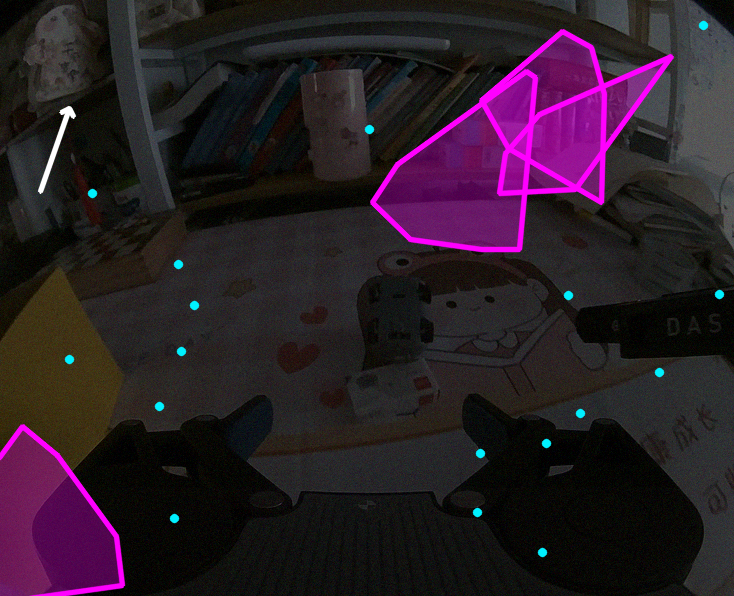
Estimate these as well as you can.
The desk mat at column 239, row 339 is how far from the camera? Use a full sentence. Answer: The desk mat at column 239, row 339 has a depth from the camera of 26.2 cm.
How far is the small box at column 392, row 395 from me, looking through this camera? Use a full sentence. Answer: The camera is separated from the small box at column 392, row 395 by 19.9 cm.
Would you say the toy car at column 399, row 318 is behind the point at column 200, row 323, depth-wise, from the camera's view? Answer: no
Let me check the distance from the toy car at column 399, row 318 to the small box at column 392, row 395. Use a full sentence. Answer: The Euclidean distance from the toy car at column 399, row 318 to the small box at column 392, row 395 measures 4.7 cm.
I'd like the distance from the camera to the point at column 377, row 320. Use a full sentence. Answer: Along the camera's viewing axis, the point at column 377, row 320 is 20.9 cm out.
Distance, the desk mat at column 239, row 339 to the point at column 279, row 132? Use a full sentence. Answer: The distance separating the desk mat at column 239, row 339 and the point at column 279, row 132 is roughly 35.0 cm.
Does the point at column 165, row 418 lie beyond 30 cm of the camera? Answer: no
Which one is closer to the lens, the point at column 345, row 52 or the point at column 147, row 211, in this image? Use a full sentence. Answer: The point at column 345, row 52 and the point at column 147, row 211 differ in depth, and the closer of them is the point at column 345, row 52.
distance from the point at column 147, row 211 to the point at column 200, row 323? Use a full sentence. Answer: The estimated distance from the point at column 200, row 323 to the point at column 147, row 211 is 36.0 cm.
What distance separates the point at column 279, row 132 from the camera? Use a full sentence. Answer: The depth of the point at column 279, row 132 is 44.9 cm.
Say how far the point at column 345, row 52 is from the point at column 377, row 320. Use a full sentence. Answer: In the real scene, the point at column 345, row 52 and the point at column 377, row 320 are separated by 42.5 cm, point to point.
